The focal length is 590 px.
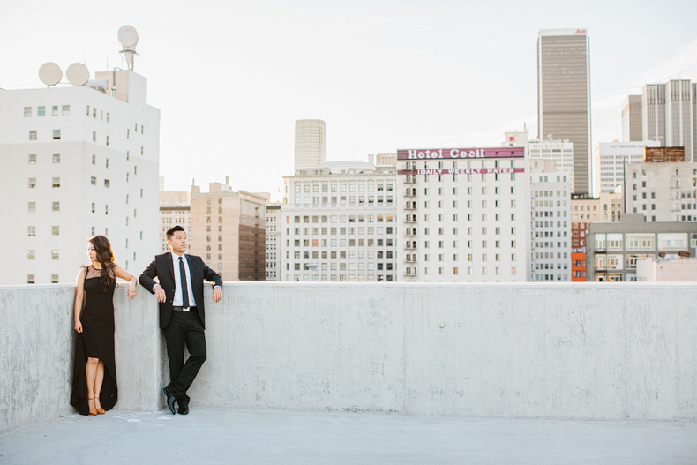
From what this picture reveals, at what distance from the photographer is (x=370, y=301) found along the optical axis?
20.5 feet

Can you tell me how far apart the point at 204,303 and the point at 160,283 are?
0.52 m

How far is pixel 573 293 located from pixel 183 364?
4114 millimetres

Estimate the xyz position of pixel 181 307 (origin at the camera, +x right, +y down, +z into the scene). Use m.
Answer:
(-1.77, 0.80, 6.30)

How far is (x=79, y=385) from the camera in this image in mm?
6211

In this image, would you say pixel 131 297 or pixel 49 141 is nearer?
pixel 131 297

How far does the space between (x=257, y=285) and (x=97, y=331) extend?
67.9 inches

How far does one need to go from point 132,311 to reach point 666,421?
5565 millimetres

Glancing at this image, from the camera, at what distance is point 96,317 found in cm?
627

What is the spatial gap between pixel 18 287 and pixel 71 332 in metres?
0.80

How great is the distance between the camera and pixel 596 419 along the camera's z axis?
19.4 feet

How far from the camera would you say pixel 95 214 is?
75.6 meters

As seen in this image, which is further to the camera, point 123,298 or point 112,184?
point 112,184

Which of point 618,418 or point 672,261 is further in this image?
point 672,261

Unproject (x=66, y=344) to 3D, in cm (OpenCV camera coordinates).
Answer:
(-291, 116, 614)

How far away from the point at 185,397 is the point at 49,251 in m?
75.6

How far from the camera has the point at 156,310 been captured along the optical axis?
640 centimetres

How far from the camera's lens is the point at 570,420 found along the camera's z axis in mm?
5914

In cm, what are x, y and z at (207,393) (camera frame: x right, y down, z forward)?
(-154, 176, 650)

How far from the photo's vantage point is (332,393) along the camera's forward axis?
626 centimetres

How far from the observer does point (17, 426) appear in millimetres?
5547
